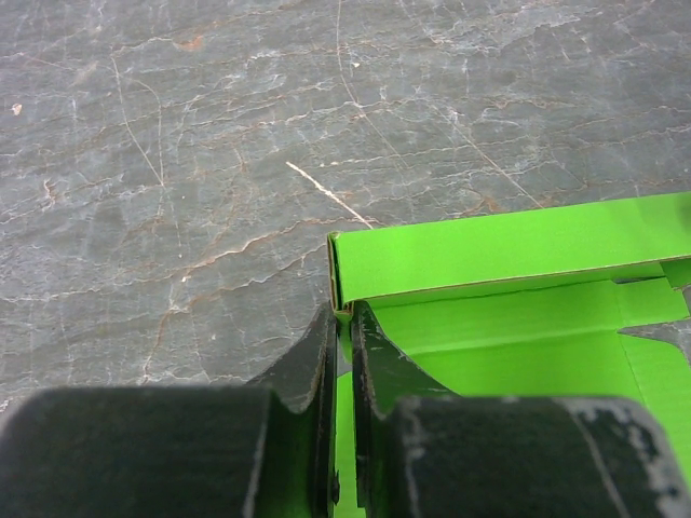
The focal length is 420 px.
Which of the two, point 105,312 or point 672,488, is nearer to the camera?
point 672,488

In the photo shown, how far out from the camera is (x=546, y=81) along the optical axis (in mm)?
254

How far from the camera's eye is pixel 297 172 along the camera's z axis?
0.796 ft

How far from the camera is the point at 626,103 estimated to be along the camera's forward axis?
0.797 ft

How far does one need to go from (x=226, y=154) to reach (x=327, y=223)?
0.264 ft

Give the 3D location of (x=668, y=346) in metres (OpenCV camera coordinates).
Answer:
(0.138, 0.038, 0.183)

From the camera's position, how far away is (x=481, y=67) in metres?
0.264

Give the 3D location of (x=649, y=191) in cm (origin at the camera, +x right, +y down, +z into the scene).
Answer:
(15.4, -3.6, 21.8)

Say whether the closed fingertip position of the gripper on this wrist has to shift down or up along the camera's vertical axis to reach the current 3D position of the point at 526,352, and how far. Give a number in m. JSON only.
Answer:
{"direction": "down", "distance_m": 0.020}

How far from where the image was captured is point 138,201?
0.244 meters

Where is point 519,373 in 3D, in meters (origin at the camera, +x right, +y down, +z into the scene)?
(0.070, 0.048, 0.177)

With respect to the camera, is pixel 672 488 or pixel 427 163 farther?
pixel 427 163

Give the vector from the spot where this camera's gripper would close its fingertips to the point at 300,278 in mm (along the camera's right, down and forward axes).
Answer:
(-24, -10, 65)

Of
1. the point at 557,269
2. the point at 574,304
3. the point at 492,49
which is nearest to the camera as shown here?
the point at 557,269

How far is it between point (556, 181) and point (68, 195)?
0.280 m

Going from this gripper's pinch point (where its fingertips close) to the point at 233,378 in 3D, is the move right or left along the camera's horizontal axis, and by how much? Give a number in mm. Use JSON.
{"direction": "left", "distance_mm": 53}

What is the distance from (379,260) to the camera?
120 mm

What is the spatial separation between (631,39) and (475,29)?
0.313ft

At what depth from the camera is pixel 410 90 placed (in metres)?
0.261

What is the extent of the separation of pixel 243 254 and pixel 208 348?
0.051 metres

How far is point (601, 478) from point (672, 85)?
0.978ft

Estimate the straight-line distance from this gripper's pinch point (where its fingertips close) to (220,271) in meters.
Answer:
0.098

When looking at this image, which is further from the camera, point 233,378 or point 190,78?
point 190,78

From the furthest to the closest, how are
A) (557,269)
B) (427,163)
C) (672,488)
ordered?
(427,163)
(557,269)
(672,488)

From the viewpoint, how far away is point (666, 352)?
0.597ft

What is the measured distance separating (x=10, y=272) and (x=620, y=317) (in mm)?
313

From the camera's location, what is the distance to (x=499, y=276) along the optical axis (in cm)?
11.7
